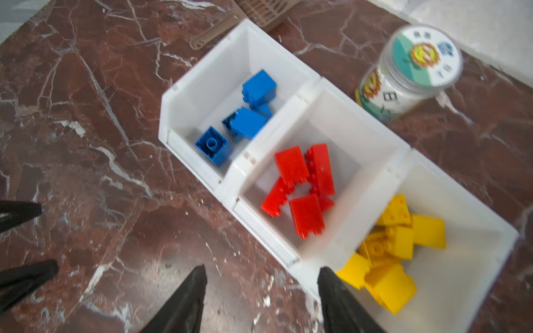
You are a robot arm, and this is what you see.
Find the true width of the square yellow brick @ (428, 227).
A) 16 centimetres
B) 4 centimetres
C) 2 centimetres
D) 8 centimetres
B
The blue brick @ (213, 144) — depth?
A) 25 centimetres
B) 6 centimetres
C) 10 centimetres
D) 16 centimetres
A
